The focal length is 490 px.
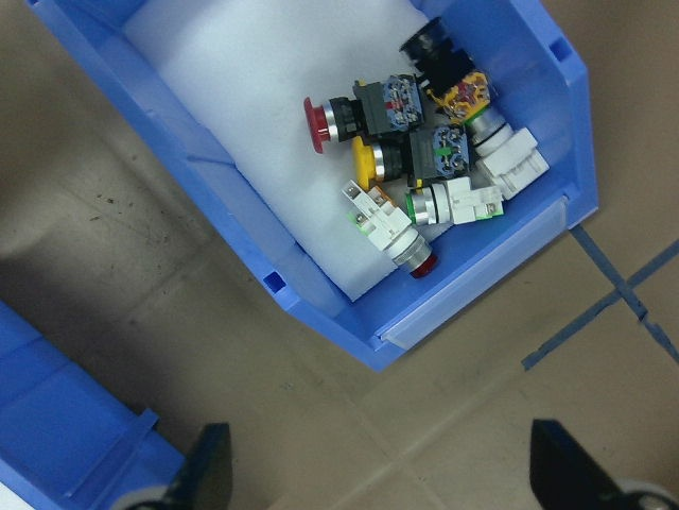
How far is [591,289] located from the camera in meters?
0.395

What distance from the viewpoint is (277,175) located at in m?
0.374

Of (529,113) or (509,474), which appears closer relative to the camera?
(529,113)

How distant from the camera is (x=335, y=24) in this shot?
358 millimetres

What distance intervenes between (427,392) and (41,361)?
12.06 inches

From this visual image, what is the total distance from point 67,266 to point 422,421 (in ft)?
1.043

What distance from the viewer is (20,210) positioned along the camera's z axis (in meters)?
0.387

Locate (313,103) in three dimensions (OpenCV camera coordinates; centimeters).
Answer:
(-2.3, -11.2, 36.6)

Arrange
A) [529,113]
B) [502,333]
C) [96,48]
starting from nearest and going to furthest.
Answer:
[96,48] → [529,113] → [502,333]

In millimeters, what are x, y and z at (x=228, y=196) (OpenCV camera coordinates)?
(-69, -35, 295)

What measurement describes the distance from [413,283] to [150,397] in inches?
9.51

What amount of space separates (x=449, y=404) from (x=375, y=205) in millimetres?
186

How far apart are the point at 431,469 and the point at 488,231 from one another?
21.8cm

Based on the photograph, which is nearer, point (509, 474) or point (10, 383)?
point (10, 383)

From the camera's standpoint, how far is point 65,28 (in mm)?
252

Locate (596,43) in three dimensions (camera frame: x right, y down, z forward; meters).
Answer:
(0.189, -0.158, 0.366)

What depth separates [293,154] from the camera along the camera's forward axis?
37.1cm

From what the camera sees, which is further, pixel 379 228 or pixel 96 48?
pixel 379 228

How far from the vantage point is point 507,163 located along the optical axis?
1.122 feet

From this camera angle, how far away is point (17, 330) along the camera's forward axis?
38.5cm

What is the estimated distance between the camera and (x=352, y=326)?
0.324 m

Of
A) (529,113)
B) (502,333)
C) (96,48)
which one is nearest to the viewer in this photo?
(96,48)

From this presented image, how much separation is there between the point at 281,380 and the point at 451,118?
0.810 feet
